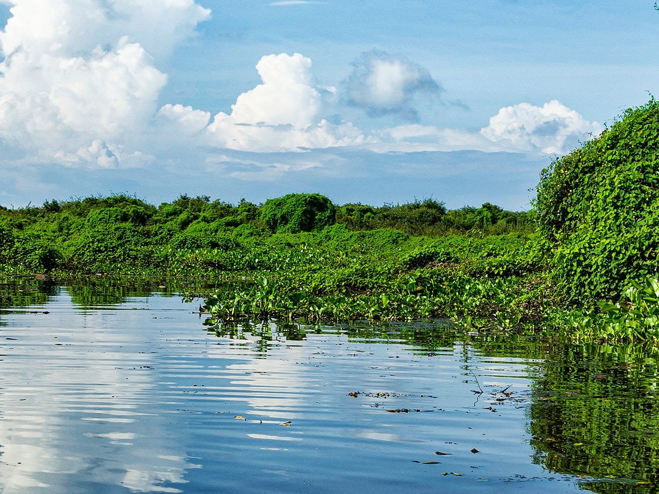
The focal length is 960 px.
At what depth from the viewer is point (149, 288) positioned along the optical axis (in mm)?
25809

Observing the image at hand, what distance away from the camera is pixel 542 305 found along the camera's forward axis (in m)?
15.4

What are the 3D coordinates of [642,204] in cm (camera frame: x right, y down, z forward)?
(449, -62, 1445)

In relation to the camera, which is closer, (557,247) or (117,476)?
(117,476)

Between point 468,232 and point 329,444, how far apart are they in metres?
33.4

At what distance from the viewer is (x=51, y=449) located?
5665 millimetres

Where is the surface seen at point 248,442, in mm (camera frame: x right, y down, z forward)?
(-511, 1229, 6019)

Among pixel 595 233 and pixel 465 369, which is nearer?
pixel 465 369

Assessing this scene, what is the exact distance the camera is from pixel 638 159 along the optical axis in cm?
1479

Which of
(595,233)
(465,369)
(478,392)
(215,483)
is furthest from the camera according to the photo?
(595,233)

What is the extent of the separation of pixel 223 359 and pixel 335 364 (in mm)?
1254

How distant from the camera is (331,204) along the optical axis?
172ft

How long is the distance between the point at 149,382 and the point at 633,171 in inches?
349

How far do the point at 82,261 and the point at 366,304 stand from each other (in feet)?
70.3

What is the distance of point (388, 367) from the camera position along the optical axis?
10037mm

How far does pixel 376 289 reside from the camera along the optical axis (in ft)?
59.9

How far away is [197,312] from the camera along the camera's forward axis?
1759cm

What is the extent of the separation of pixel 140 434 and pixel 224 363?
3.99m

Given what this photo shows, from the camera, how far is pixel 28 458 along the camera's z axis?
5.40 meters

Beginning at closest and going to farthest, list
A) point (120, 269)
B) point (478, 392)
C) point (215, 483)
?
point (215, 483), point (478, 392), point (120, 269)

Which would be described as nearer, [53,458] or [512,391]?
[53,458]

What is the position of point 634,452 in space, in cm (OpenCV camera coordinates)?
(184, 125, 607)

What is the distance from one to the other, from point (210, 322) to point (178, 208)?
46177 millimetres
